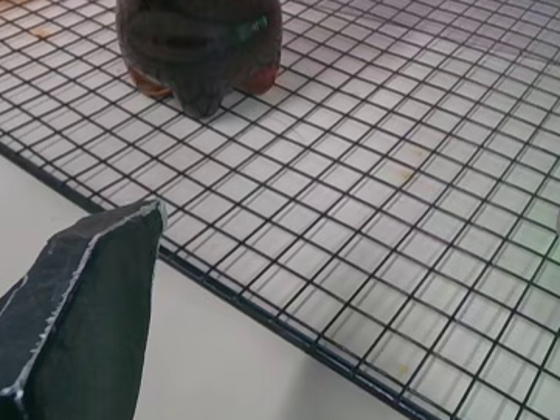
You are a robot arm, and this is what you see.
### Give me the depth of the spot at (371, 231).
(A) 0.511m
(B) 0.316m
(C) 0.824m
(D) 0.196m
D

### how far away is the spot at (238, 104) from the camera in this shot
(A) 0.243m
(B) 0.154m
A

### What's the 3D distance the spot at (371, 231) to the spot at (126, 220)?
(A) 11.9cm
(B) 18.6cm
A

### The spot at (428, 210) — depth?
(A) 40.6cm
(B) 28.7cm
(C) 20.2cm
C

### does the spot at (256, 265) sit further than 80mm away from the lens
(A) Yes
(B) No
A

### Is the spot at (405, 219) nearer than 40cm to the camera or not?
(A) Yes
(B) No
A

